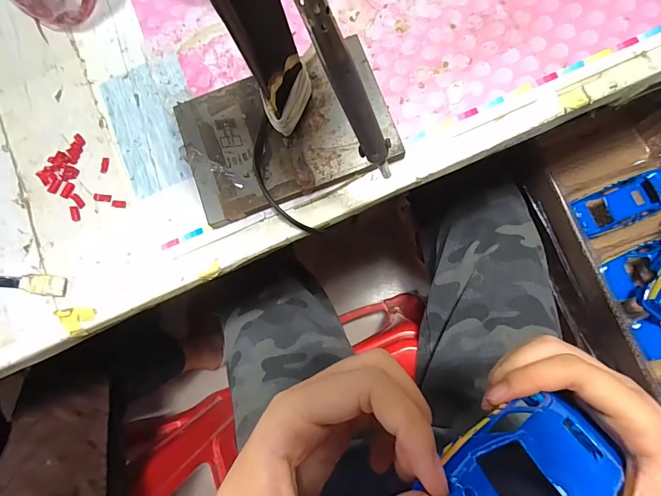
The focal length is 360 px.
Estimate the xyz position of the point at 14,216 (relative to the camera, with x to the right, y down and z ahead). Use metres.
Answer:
(-0.251, -0.025, 0.285)

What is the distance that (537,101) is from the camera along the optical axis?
0.252m

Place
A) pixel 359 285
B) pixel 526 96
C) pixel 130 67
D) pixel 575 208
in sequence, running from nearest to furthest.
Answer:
pixel 526 96 < pixel 130 67 < pixel 575 208 < pixel 359 285

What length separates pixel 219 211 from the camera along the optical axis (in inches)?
10.14

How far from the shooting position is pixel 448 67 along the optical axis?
263 millimetres

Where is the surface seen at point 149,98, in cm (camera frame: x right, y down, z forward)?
(-14.4, -11.9, 28.5)

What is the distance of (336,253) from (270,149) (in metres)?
0.754

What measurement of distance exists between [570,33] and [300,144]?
20.6 centimetres

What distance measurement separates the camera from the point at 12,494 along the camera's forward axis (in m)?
0.423

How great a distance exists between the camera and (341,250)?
3.307 ft

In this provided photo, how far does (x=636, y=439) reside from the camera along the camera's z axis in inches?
6.17

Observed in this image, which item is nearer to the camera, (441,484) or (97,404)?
(441,484)

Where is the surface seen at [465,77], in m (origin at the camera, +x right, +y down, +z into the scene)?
(0.098, -0.124, 0.261)

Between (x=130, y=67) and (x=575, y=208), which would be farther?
(x=575, y=208)

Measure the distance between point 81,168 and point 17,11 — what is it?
15.9 cm

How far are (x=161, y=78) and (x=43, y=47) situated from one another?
112mm

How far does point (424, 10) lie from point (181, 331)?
2.672ft

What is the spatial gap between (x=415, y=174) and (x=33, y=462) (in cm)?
56.1

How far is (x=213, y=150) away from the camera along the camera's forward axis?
0.863 ft

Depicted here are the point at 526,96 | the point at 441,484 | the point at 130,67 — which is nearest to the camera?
the point at 441,484

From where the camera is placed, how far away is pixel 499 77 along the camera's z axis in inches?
10.12

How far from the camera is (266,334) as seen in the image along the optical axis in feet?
1.496

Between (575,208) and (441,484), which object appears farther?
(575,208)
